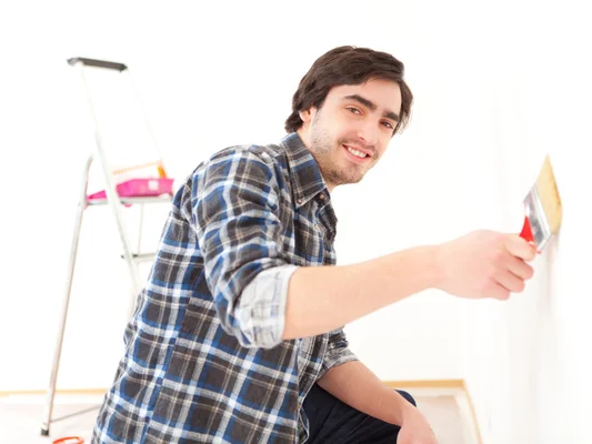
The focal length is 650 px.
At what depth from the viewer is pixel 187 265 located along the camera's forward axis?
3.55 feet

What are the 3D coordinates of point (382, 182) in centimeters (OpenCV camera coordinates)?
(35, -16, 263)

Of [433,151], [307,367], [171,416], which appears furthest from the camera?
[433,151]

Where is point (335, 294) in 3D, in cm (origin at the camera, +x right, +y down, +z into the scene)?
(5, 9, 79)

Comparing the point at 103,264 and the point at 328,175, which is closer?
the point at 328,175

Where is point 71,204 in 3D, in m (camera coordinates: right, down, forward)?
(-0.95, -0.07, 2.76)

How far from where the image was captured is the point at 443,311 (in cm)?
264

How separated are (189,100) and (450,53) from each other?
1068 millimetres

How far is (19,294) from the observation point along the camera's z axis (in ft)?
9.15

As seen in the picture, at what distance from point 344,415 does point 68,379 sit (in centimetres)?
176

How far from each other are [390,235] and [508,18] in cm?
148

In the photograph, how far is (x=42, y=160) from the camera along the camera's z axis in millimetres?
2757

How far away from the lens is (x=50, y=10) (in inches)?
108

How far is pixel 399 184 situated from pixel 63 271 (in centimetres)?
146

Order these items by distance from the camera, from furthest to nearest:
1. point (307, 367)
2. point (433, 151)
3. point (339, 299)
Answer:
point (433, 151), point (307, 367), point (339, 299)

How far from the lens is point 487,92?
162 centimetres

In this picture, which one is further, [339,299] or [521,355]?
[521,355]

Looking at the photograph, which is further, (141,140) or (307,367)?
(141,140)

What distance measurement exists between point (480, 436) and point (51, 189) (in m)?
1.95

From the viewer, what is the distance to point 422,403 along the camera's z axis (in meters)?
2.54

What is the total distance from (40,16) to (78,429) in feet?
5.54

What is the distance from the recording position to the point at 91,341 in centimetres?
277

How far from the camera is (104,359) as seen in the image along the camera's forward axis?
2.77 meters
